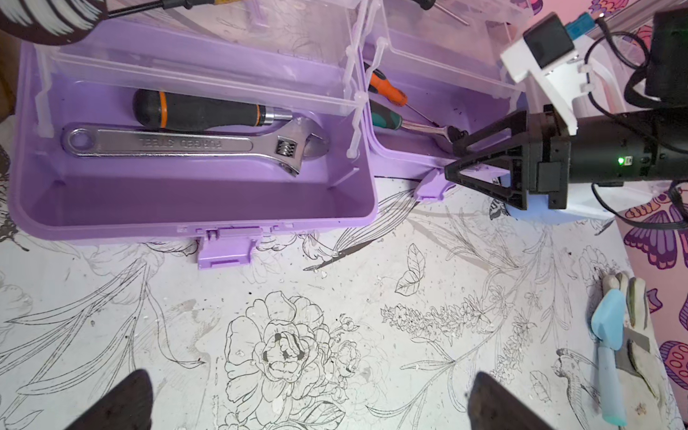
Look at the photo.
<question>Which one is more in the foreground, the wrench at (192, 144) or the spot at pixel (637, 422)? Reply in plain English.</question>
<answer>Of the wrench at (192, 144) and the spot at pixel (637, 422), the shallower in depth is the wrench at (192, 144).</answer>
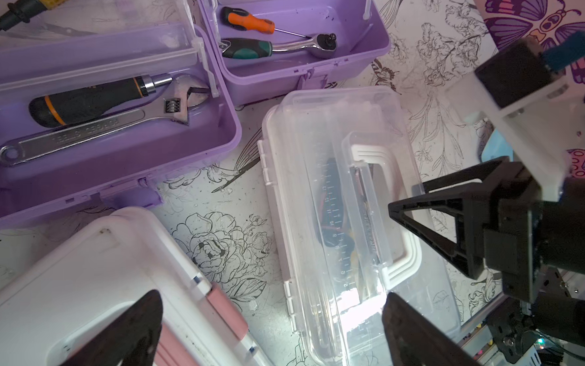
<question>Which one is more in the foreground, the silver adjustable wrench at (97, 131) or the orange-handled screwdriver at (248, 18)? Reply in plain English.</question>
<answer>Of the silver adjustable wrench at (97, 131) and the orange-handled screwdriver at (248, 18), the shallower in depth is the silver adjustable wrench.</answer>
